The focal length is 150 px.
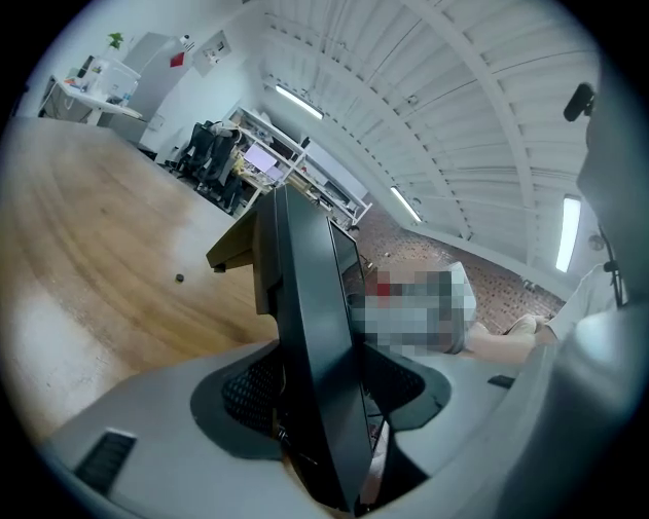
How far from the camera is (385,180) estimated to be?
3464mm

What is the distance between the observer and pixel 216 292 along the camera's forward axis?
183mm

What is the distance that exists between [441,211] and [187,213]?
13.365 ft

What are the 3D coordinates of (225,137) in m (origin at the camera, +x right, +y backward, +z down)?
(-1.206, -1.398, -1.494)

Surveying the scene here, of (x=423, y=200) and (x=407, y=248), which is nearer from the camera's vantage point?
(x=423, y=200)

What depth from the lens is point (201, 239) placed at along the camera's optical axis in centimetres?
23.6

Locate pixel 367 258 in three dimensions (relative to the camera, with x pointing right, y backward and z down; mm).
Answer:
(1448, -5083, -34)

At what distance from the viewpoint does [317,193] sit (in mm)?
3305

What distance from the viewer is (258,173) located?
7.955 feet

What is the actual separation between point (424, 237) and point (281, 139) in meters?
4.222

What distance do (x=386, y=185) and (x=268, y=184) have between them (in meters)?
2.844

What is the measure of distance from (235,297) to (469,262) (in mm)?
3673

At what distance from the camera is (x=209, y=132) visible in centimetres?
153.7

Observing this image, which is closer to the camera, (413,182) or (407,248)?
(413,182)

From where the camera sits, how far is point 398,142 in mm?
2145

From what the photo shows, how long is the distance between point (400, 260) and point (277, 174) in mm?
3566

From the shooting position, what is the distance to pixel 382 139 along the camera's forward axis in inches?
92.84

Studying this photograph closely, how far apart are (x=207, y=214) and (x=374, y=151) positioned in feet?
12.046

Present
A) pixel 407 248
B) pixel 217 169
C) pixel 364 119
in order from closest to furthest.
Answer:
pixel 217 169 → pixel 364 119 → pixel 407 248

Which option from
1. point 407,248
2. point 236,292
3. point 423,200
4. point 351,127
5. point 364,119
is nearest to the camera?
point 236,292

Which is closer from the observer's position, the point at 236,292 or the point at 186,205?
the point at 236,292

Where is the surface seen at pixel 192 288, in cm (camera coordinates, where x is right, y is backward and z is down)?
(-16.0, -15.4, 3.6)

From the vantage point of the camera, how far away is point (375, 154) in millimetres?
2967
